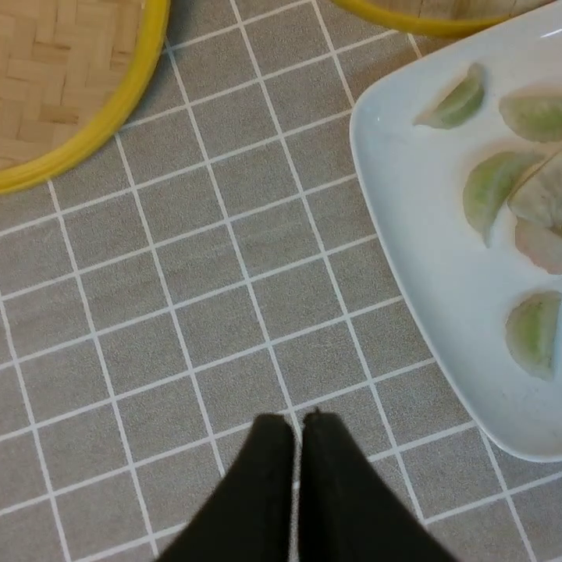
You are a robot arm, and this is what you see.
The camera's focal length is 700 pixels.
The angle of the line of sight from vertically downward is 12°.
